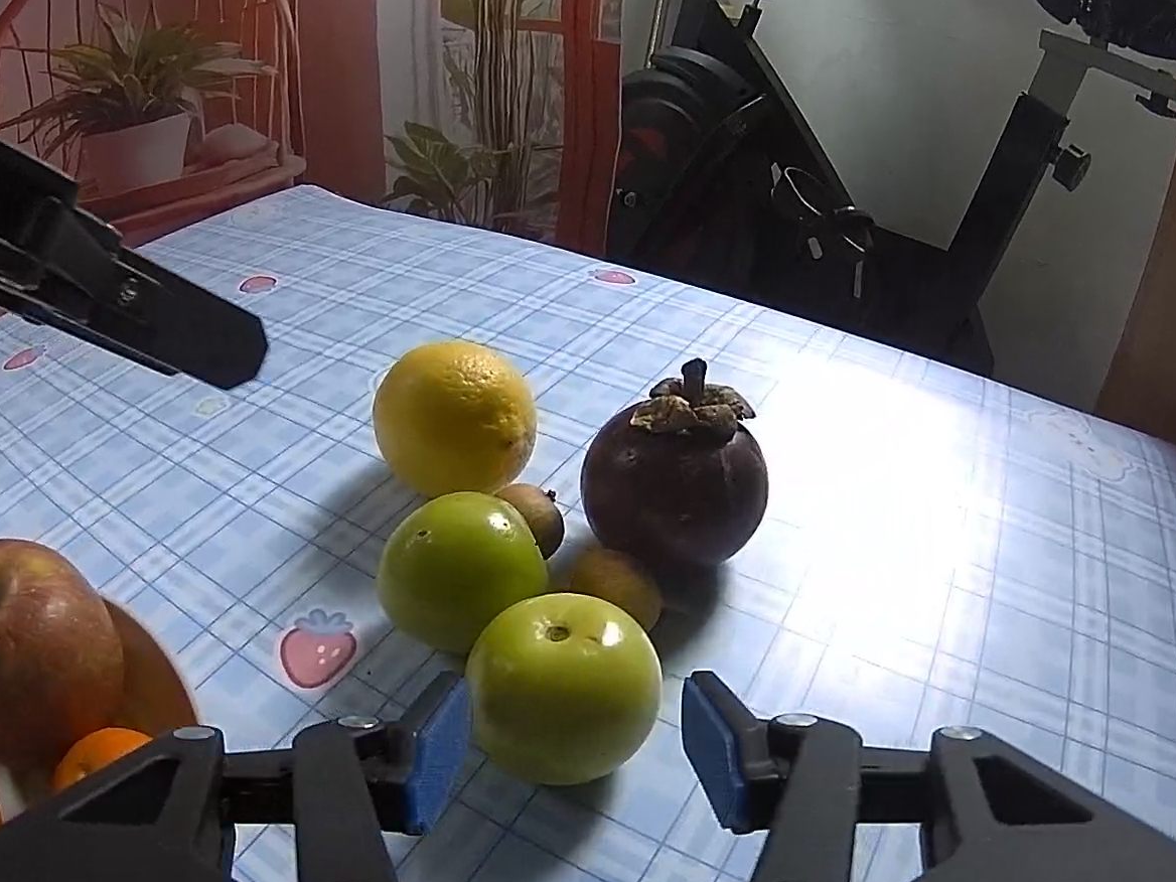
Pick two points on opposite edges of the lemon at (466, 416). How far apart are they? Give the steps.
Real span ≈ 5.6 cm
Edges: (374, 423), (535, 412)
Span in pixels = √((535 - 374)² + (423 - 412)²) = 161 px
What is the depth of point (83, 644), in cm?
15.2
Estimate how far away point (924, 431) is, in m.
0.320
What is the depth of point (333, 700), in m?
0.201
